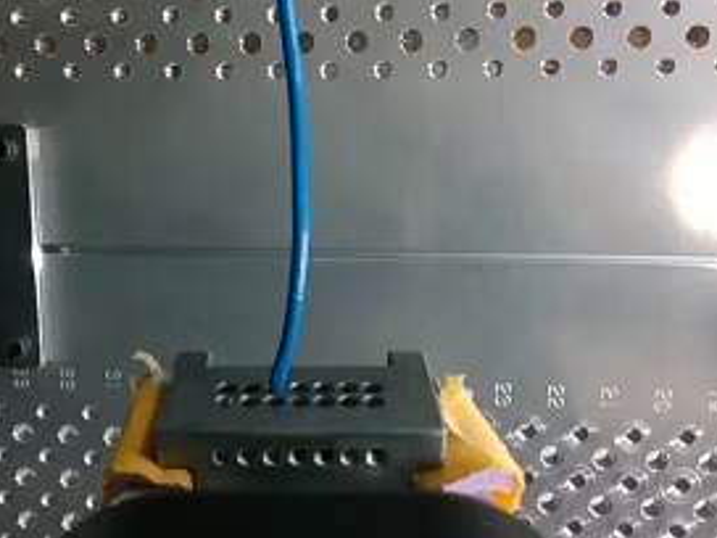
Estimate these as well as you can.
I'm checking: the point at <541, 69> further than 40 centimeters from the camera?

nope

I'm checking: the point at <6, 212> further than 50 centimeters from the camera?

nope

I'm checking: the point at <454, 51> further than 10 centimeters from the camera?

yep

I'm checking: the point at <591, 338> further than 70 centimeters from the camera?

nope

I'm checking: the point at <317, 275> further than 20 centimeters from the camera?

yep

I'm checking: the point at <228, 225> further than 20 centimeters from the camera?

yep

